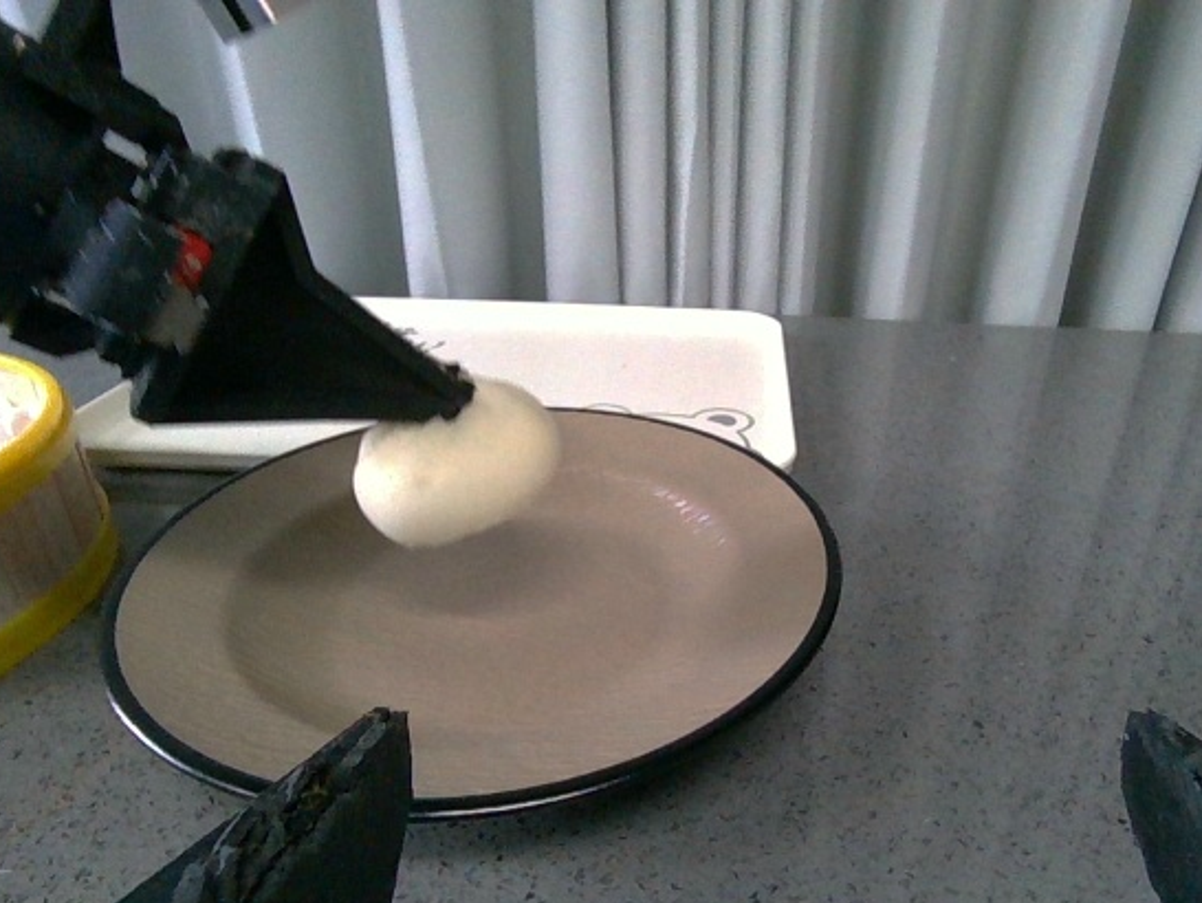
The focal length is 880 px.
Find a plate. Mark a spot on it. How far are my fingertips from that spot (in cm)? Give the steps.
Where the fingertips would meet: pixel (745, 736), depth ≈ 10.0 cm
Plate: pixel (630, 642), depth ≈ 28.9 cm
Forward = object depth − fingertip depth = 28.9 − 10.0 = 18.9 cm
Right of the fingertips ≈ -2.3 cm
Down from the fingertips ≈ 1.1 cm
Straight-line distance = √(forward² + right² + down²) = √(18.9² + (-2.3)² + 1.1²) = 19.1 cm
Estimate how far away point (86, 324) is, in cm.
19.6
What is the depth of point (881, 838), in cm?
24.4
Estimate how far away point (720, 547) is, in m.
0.313
